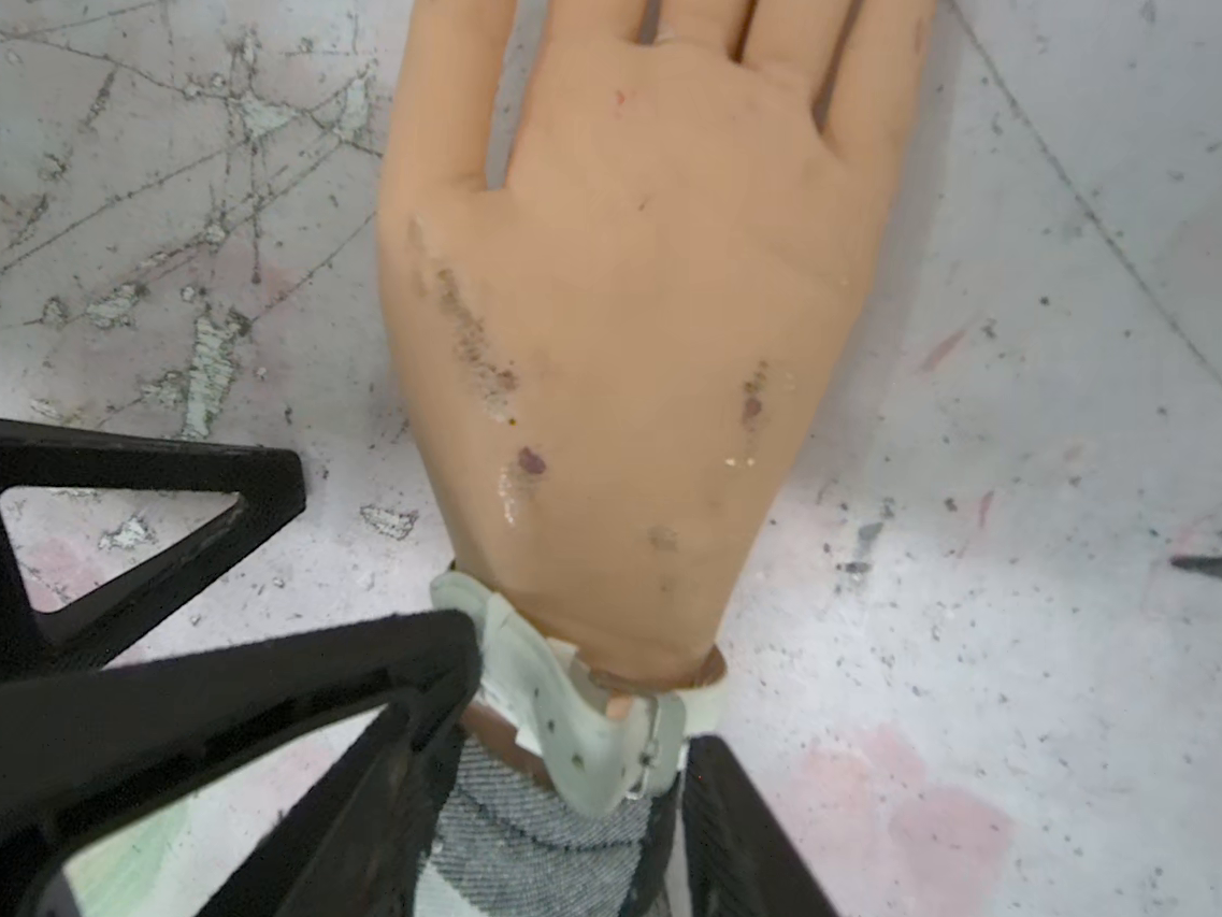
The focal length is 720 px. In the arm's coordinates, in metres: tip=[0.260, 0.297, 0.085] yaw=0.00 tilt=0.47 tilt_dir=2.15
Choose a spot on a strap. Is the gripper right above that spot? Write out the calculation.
Strap: pixel (613, 760)
Spot straight below the gripper: (580, 707)
Error right in the picture ≈ 0.006 m
Error up in the picture ≈ -0.006 m
Picture right, in the arm's axes = (cos(yaw), sin(yaw)) = (cos(0.00), sin(0.00)) = (1.000, 0.000)
Picture up, in the arm's axes = (-sin(yaw), cos(yaw)) = (0.000, 1.000)
Move = error right × picture right + error up × picture up = 0.006 × (1.000, 0.000) + (-0.006) × (0.000, 1.000) = (0.006, -0.006) m
Goal = tip + move = (0.260, 0.297) + (0.006, -0.006) = (0.266, 0.291) m
Length of the move = √(0.006² + (-0.006)²) = 0.008 m
Lined up (within 0.02 m)? 0.008 < 0.02, so yes
